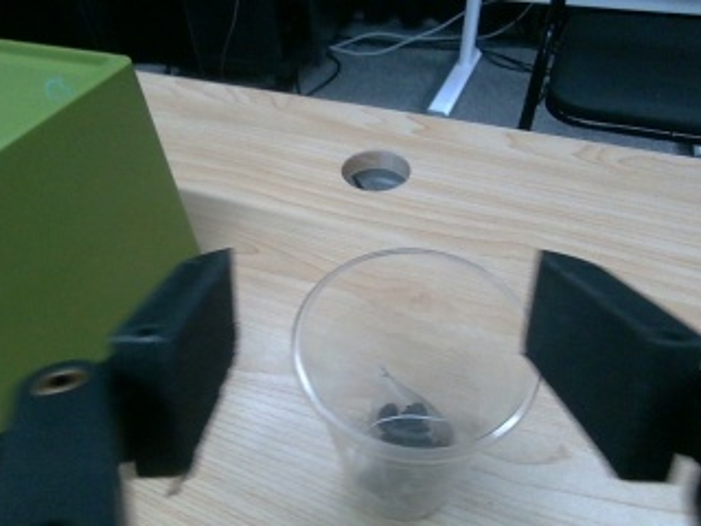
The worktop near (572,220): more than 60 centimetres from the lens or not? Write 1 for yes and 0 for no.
0
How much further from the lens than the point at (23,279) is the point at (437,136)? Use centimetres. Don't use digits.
twenty centimetres
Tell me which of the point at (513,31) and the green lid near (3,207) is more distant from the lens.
the point at (513,31)
